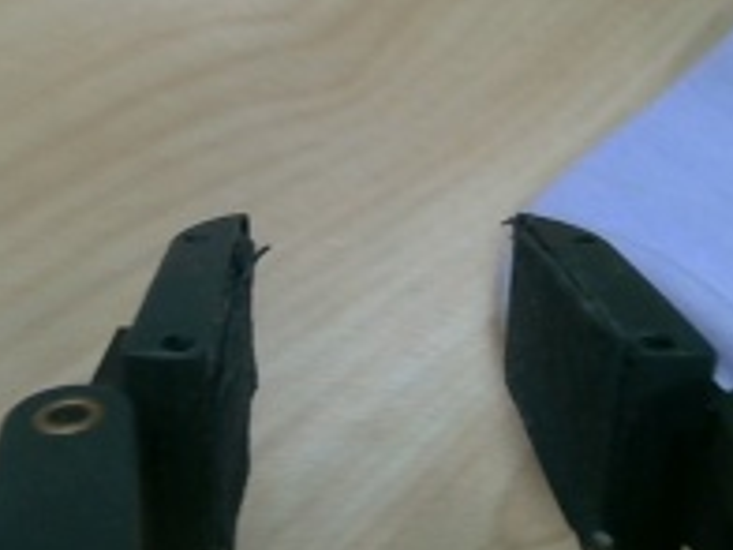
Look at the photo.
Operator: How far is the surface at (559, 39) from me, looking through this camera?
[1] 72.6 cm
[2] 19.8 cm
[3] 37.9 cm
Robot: 2
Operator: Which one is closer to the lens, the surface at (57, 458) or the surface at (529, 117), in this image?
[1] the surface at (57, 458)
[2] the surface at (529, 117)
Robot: 1
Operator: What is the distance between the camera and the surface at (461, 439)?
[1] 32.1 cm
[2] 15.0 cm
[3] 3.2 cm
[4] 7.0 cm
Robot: 2
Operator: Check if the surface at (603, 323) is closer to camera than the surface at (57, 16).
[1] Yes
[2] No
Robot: 1
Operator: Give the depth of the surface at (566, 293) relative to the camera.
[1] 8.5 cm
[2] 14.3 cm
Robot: 1
